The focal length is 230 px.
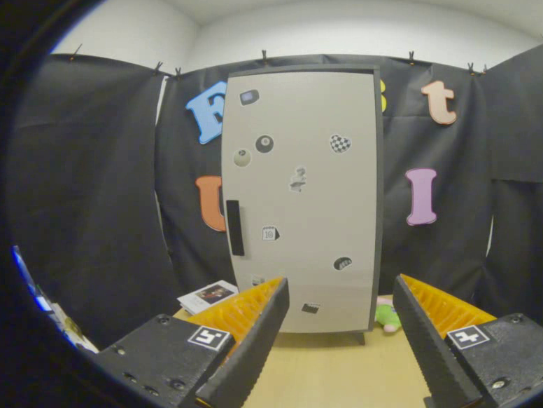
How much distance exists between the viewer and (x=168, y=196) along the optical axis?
1239 mm

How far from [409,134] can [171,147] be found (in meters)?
1.32

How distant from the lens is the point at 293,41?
40.06 inches

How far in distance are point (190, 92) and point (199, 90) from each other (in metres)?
0.07

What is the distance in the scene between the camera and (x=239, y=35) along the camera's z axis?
43.63 inches

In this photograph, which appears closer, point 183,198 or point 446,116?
point 446,116

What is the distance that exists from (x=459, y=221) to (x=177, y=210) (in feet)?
5.13

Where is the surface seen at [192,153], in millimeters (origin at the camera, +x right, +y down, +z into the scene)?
(-475, -316, 1216)

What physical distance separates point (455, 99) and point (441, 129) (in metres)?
0.24

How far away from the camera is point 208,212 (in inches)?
47.77

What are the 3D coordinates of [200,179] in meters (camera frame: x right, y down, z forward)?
(-0.403, -0.144, 1.208)

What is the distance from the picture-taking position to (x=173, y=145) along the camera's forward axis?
122.4 cm

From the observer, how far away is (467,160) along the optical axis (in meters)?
0.81

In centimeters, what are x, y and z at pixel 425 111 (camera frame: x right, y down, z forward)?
(74.3, -54.1, 84.4)

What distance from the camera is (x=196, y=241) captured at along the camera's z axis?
49.20 inches

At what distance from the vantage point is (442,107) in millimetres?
797

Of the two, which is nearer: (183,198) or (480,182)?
(480,182)

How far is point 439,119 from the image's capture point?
0.82 meters

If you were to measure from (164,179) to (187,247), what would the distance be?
1.546 ft

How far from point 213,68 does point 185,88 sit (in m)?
0.22

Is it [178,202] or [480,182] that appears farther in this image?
[178,202]
